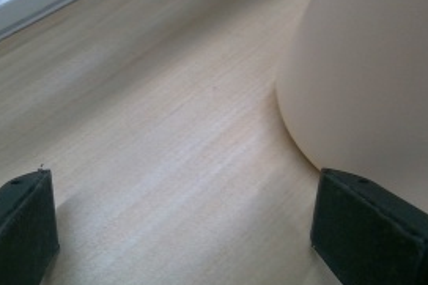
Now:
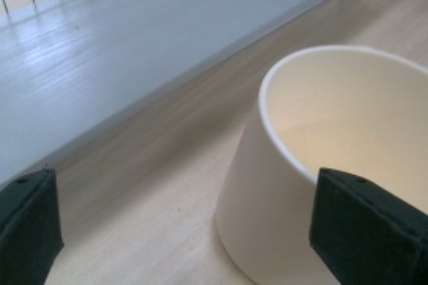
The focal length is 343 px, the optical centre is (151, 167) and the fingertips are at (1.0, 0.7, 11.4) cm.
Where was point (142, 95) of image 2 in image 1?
out of view
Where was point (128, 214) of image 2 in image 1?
[138, 95]
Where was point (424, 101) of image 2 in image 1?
out of view
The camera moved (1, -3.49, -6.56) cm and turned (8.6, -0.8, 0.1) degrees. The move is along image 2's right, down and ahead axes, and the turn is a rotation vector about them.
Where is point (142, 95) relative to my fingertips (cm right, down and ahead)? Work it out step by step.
Same point in image 1: out of view, so can't triangulate
Depth by eye ~ 23.2 cm
Right of the camera = (x - centre x) * depth / focal length = (142 - 151) * 23.2 / 343 = -0.6 cm
Down from the camera = (y - centre y) * depth / focal length = (95 - 167) * 23.2 / 343 = -4.9 cm
From the fingertips = (right, down, depth) - fingertips = (-0.6, -4.9, 23.2) - (1.0, 0.7, 11.4) = (-1.6, -5.6, 11.8) cm
Between the fingers? no
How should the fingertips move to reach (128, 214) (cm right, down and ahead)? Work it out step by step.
Same point in image 1: (138, 95)
Lens distortion: small
Corrected for the turn = (138, 95) rotated by (-8.6, 0.8, -0.1) degrees = (143, 148)
Disparity in y = 148 - 214 = -66 px
Pixels from centre = 148 - 167 = -19 px
Depth = (focal length * move down - pixels from centre * move ahead) / disparity = (343 * (-3.49) - (-19) * (-6.56)) / (-66) = (-1197.07 - 124.64) / (-66) = -1321.71 / (-66) = 20.0 cm
Right of the camera = (x - centre x) * depth / focal length = (128 - 151) * 20.0 / 343 = -1.3 cm
Down from the camera = (y - centre y) * depth / focal length = (214 - 167) * 20.0 / 343 = 2.7 cm
From the fingertips = (right, down, depth) - fingertips = (-1.3, 2.7, 20.0) - (1.0, 0.7, 11.4) = (-2.3, 2.0, 8.6) cm
Between the fingers? no
